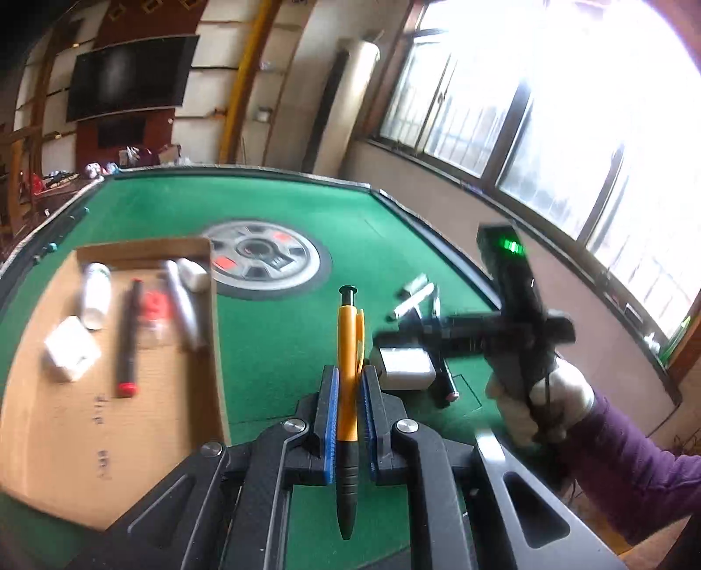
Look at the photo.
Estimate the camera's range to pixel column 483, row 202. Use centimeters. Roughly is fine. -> Around 114 cm.
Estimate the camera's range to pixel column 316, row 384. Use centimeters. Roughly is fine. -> Around 24 cm.
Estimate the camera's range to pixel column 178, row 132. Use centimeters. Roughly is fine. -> Around 165 cm.
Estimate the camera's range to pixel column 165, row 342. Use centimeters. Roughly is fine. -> Around 21 cm.
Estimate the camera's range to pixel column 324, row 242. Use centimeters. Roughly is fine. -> Around 46 cm.
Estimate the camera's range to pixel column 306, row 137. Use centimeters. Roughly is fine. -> Around 203 cm.
